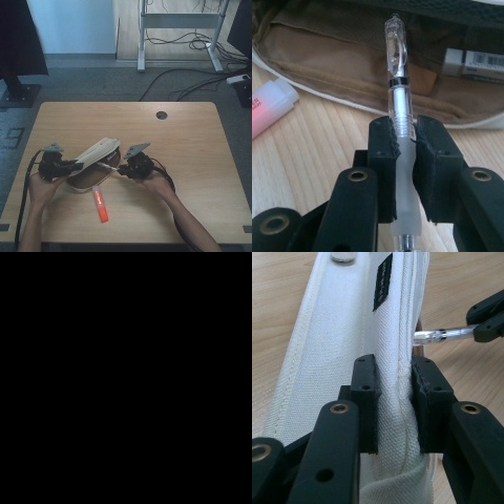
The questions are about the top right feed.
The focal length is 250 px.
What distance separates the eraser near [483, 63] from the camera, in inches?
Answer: About 5.7 inches from the camera.
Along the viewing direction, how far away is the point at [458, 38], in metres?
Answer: It's about 0.179 metres away.
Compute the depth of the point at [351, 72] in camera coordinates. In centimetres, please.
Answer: 17.2 centimetres, roughly.
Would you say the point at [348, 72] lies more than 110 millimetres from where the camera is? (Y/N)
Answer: Y
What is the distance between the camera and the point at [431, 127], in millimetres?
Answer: 91 millimetres, roughly.
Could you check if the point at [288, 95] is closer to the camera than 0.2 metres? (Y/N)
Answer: Y
